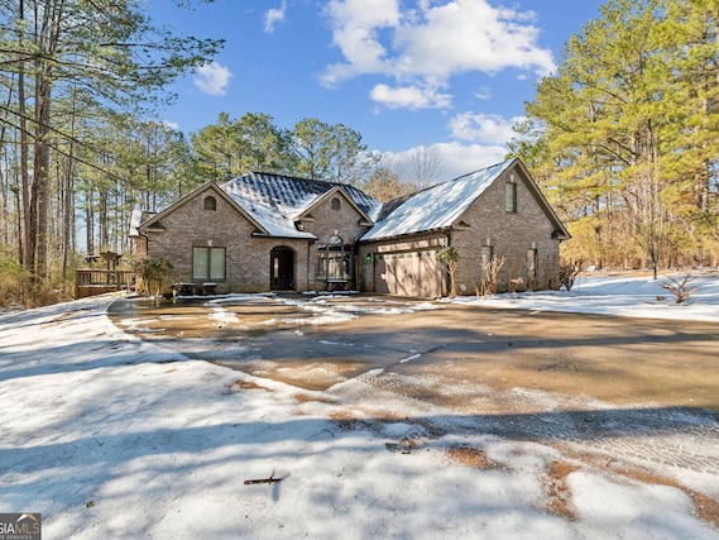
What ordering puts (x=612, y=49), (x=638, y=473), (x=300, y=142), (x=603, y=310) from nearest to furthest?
(x=638, y=473) < (x=603, y=310) < (x=612, y=49) < (x=300, y=142)

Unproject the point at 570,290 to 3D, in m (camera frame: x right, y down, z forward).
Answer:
(9.89, 0.95, 16.13)

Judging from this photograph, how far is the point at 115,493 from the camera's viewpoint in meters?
1.94

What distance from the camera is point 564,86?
26.2m

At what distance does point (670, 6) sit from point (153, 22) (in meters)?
24.0

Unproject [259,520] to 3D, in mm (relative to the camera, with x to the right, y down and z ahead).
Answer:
(-485, 1217, 1701)

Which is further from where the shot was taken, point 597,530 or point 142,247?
point 142,247

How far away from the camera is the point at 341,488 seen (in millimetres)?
1912

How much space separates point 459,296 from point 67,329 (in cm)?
1242

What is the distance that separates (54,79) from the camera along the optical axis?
25.6ft

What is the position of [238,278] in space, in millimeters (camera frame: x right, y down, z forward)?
(-5740, 418, 16583)

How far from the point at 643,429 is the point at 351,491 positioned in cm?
232

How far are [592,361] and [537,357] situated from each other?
0.65 metres

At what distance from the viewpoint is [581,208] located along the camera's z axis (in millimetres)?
27594

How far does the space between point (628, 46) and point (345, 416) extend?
28.1 m

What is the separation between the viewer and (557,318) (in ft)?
27.9

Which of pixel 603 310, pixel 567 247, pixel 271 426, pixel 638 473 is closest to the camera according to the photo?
pixel 638 473

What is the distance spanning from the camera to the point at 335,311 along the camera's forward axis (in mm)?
9958

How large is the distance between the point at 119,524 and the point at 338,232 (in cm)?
1808

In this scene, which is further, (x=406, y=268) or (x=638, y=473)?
(x=406, y=268)

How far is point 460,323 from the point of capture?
788 cm

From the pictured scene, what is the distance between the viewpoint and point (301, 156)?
31451mm

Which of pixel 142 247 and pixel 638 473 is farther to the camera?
pixel 142 247
